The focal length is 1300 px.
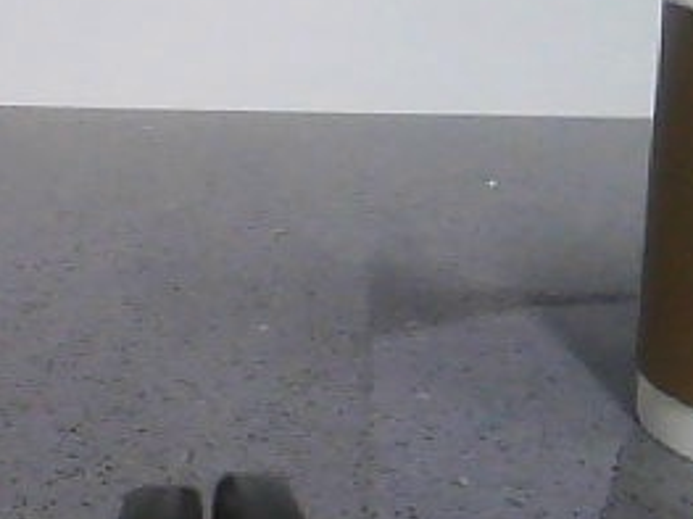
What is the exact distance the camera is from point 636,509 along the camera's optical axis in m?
0.365

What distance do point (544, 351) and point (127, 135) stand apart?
27.8cm

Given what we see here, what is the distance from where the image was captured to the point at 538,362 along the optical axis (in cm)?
44.5

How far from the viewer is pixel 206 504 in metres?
0.303

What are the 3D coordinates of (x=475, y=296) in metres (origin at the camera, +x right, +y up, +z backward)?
(0.048, -0.014, -0.496)

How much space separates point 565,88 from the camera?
0.734 m

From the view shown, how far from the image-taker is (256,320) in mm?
457

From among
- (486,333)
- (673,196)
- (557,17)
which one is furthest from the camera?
(557,17)

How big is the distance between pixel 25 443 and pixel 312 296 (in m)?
0.148

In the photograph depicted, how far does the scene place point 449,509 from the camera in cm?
35.6

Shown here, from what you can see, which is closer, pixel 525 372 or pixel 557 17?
pixel 525 372

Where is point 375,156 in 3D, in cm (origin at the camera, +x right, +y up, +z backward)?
(1.4, 5.1, -64.8)

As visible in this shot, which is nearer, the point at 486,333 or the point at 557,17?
the point at 486,333

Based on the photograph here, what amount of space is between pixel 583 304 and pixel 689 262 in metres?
0.122

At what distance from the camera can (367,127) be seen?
693 mm

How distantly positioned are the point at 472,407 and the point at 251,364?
0.234 ft

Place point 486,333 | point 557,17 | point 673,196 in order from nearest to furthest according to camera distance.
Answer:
1. point 673,196
2. point 486,333
3. point 557,17

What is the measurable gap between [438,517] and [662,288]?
0.097 meters

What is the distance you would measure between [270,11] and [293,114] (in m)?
0.058

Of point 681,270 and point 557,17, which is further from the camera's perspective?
point 557,17

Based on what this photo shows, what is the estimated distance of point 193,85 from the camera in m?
0.696

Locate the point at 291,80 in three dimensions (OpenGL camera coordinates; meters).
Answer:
(-0.030, 0.097, -0.705)

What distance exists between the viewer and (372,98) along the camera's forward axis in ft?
2.356
